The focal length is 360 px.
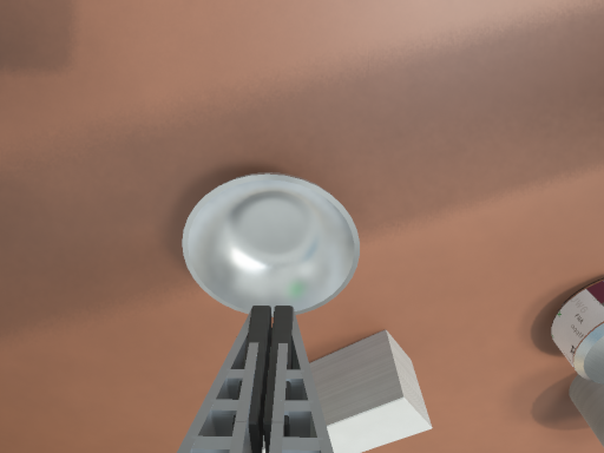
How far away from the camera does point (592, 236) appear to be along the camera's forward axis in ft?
0.76

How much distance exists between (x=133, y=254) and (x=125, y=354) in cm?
10.6

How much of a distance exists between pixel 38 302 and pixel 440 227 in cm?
28.4

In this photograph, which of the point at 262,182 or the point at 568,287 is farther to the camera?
the point at 568,287

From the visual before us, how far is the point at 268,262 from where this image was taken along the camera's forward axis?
0.23 metres

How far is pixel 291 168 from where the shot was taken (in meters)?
0.20

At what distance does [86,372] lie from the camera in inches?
11.90

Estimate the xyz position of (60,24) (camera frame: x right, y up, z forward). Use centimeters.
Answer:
(-11.1, 9.3, 16.5)

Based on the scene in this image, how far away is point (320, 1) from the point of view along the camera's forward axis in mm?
161

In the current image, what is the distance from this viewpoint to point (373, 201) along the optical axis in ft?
0.71

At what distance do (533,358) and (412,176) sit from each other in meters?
0.21

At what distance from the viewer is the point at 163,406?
33.0 centimetres

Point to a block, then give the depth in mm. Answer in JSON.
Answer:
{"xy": [368, 394], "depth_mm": 245}

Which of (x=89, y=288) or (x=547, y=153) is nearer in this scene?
(x=547, y=153)

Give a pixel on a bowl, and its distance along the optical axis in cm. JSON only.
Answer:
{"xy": [270, 243], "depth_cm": 22.8}

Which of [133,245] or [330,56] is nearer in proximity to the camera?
[330,56]

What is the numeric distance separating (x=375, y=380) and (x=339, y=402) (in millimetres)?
31

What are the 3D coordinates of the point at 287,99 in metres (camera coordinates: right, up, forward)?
(-0.008, 0.065, 0.184)

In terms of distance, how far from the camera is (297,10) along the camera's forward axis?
16.3 centimetres
